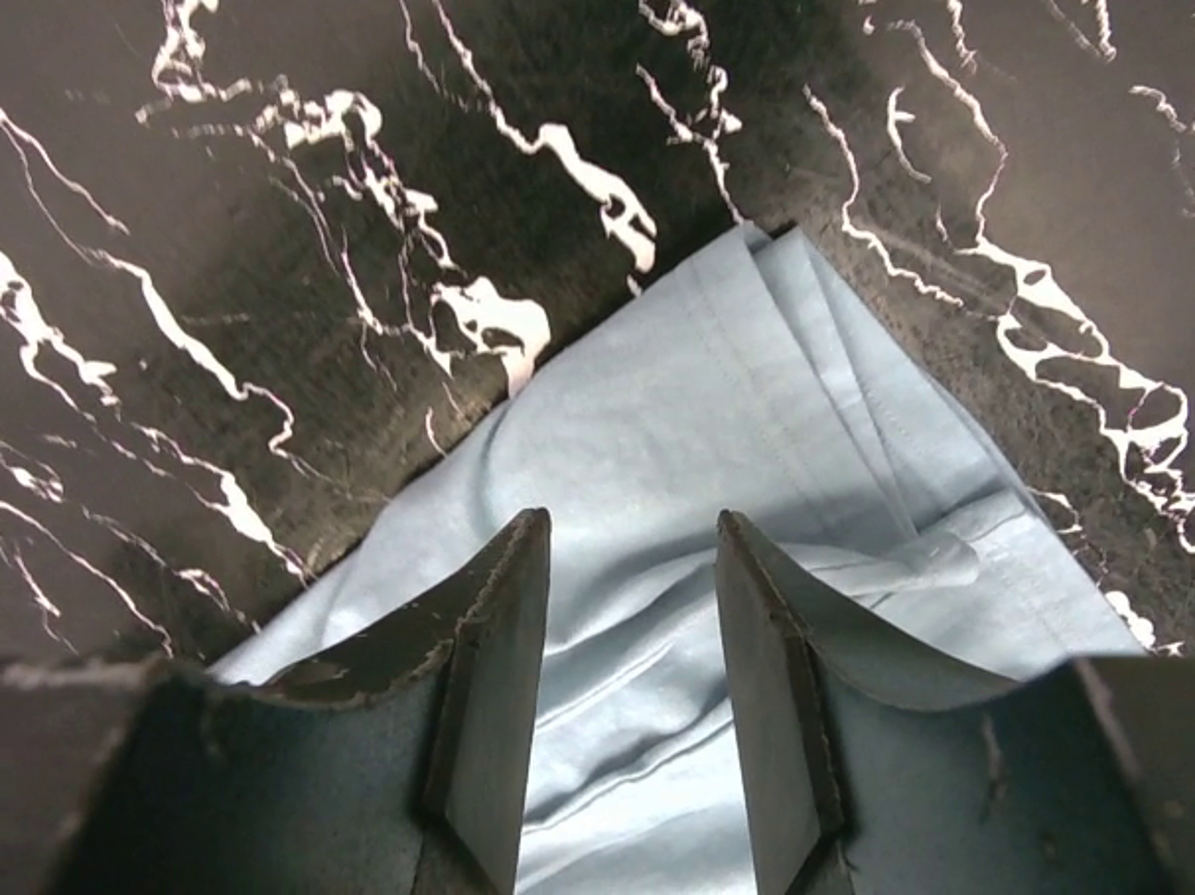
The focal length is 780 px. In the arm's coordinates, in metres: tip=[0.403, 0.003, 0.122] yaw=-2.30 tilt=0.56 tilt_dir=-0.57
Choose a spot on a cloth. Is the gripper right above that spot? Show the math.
Cloth: pixel (746, 391)
Going straight down, the gripper lands at: (664, 391)
Gap right in the image ≈ 0.026 m
Gap up in the image ≈ 0.001 m
Image right, in the arm's axes = (cos(yaw), sin(yaw)) = (cos(-2.30), sin(-2.30)) = (-0.666, -0.746)
Image up, in the arm's axes = (-sin(yaw), cos(yaw)) = (0.746, -0.666)
Move = gap right * image right + gap up * image up = 0.026 * (-0.666, -0.746) + 0.001 * (0.746, -0.666) = (-0.017, -0.020) m
New position = tip + move = (0.403, 0.003) + (-0.017, -0.020) = (0.386, -0.017) m
Distance to move = sqrt((-0.017)^2 + (-0.020)^2) = 0.026 m
Lined up (within 0.02 m)? 0.026 >= 0.02, so no
